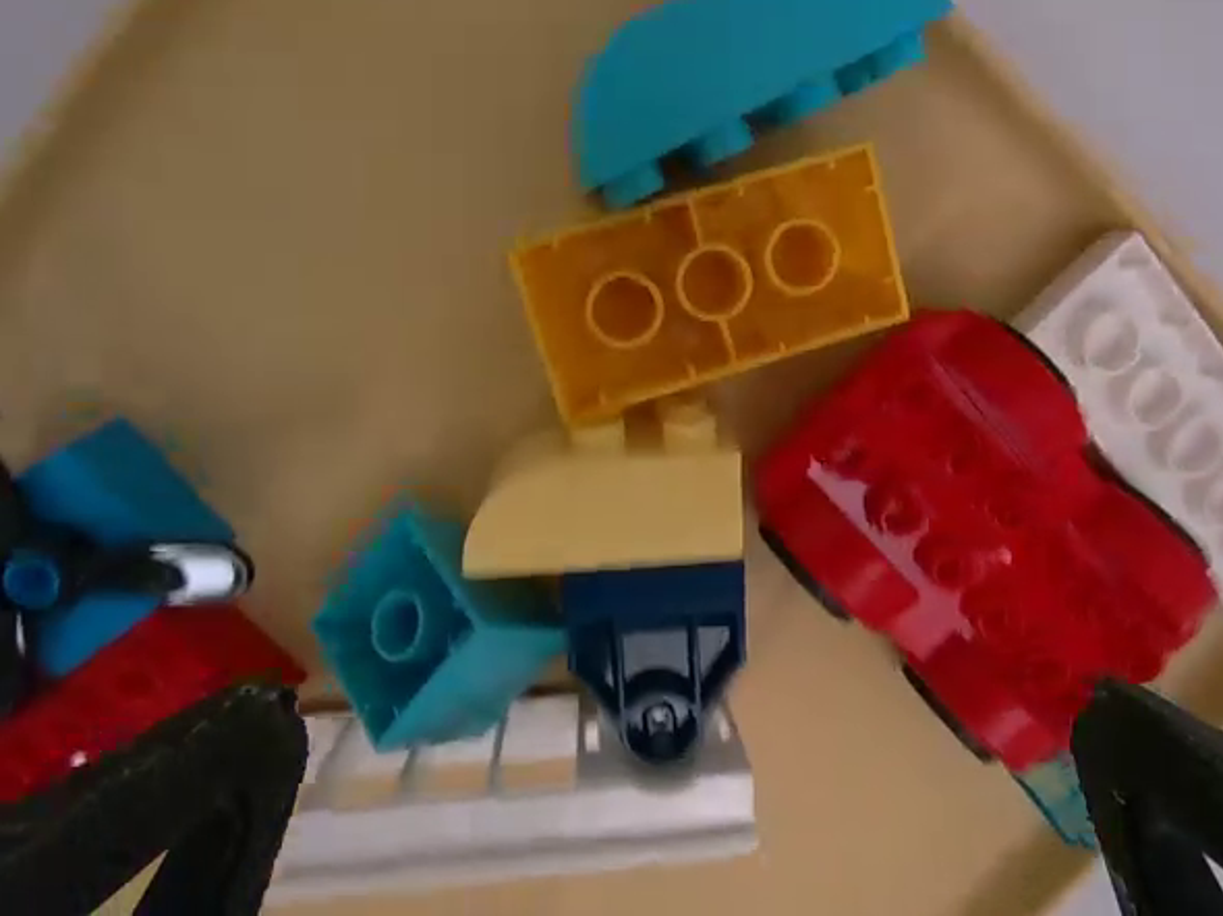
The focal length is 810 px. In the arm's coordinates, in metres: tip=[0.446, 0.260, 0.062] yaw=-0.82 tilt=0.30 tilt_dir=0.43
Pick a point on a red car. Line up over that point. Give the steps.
Red car: pixel (975, 523)
Where the gripper would land: (657, 573)
Offset right in the image ≈ 0.063 m
Offset up in the image ≈ 0.004 m
Image right, in the arm's axes = (cos(yaw), sin(yaw)) = (cos(-0.82), sin(-0.82)) = (0.682, -0.731)
Image up, in the arm's axes = (-sin(yaw), cos(yaw)) = (0.731, 0.682)
Move = offset right × image right + offset up × image up = 0.063 × (0.682, -0.731) + 0.004 × (0.731, 0.682) = (0.046, -0.043) m
Goal = tip + move = (0.446, 0.260) + (0.046, -0.043) = (0.492, 0.217) m
Length of the move = √(0.046² + (-0.043)²) = 0.063 m
Already lined up (within 0.02 m)? 0.063 ≥ 0.02, so no
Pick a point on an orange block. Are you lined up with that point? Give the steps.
Orange block: pixel (709, 274)
Where the gripper would land: (657, 573)
Offset right in the image ≈ 0.011 m
Offset up in the image ≈ 0.051 m
Image right, in the arm's axes = (cos(yaw), sin(yaw)) = (cos(-0.82), sin(-0.82)) = (0.682, -0.731)
Image up, in the arm's axes = (-sin(yaw), cos(yaw)) = (0.731, 0.682)
Move = offset right × image right + offset up × image up = 0.011 × (0.682, -0.731) + 0.051 × (0.731, 0.682) = (0.045, 0.027) m
Goal = tip + move = (0.446, 0.260) + (0.045, 0.027) = (0.491, 0.287) m
Length of the move = √(0.045² + 0.027²) = 0.052 m
Lined up (within 0.02 m)? 0.052 ≥ 0.02, so no
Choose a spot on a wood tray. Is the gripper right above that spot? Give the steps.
Wood tray: pixel (376, 233)
Where the gripper would land: (657, 573)
Offset right in the image ≈ -0.052 m
Offset up in the image ≈ 0.060 m
Image right, in the arm's axes = (cos(yaw), sin(yaw)) = (cos(-0.82), sin(-0.82)) = (0.682, -0.731)
Image up, in the arm's axes = (-sin(yaw), cos(yaw)) = (0.731, 0.682)
Move = offset right × image right + offset up × image up = -0.052 × (0.682, -0.731) + 0.060 × (0.731, 0.682) = (0.008, 0.079) m
Goal = tip + move = (0.446, 0.260) + (0.008, 0.079) = (0.454, 0.339) m
Length of the move = √(0.008² + 0.079²) = 0.079 m
Lined up (within 0.02 m)? 0.079 ≥ 0.02, so no
